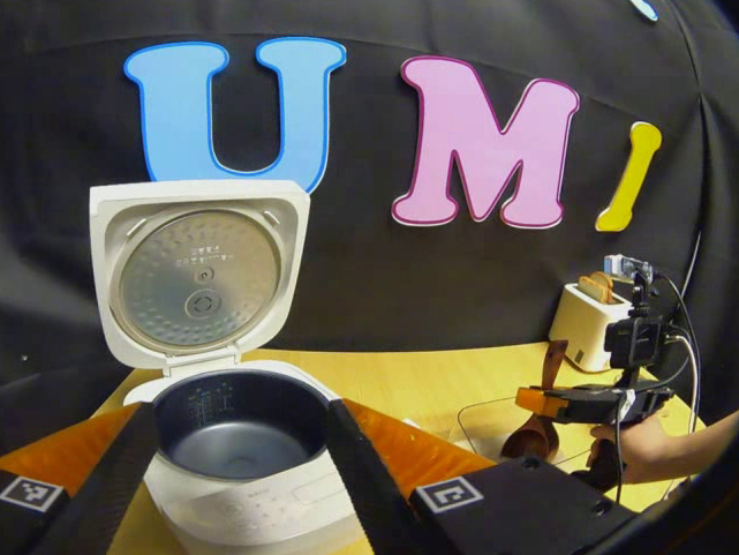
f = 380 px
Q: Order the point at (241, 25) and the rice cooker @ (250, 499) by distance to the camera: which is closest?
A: The rice cooker @ (250, 499) sits closer.
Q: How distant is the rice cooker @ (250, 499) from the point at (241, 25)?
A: My estimate is 0.616 metres.
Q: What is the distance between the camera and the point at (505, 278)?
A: Approximately 0.667 metres.
